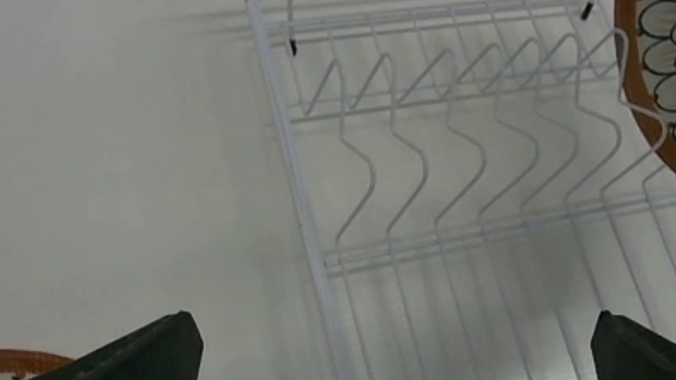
1. How far does the camera sit from the dish rack at <450, 127> in centimeters? No need to be exact.
46 cm
2. Should the TCP slide left or right to align with the dish rack at <450, 127>?
Right
